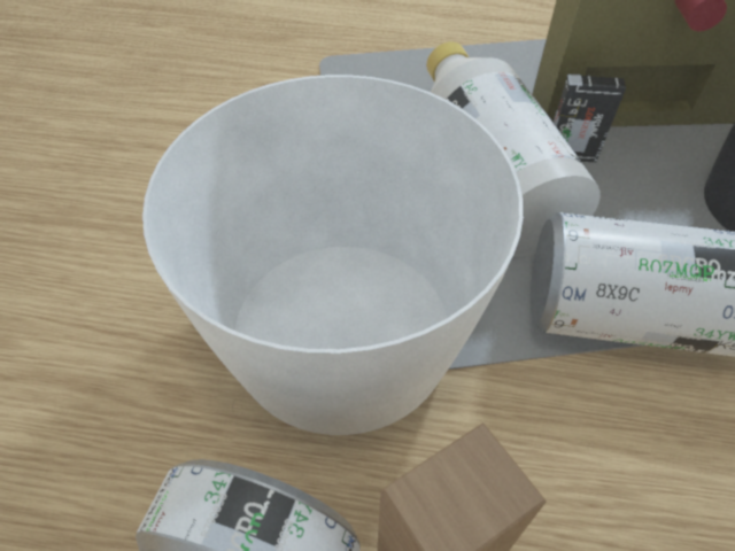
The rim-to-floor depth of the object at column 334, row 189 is 11 centimeters.
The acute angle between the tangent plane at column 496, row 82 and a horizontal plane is 2 degrees.
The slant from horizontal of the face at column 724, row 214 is 84 degrees.
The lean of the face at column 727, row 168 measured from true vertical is 4 degrees.
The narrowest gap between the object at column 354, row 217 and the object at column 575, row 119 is 13 centimeters.
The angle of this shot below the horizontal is 53 degrees.
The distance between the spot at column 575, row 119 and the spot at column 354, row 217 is 17 centimeters.
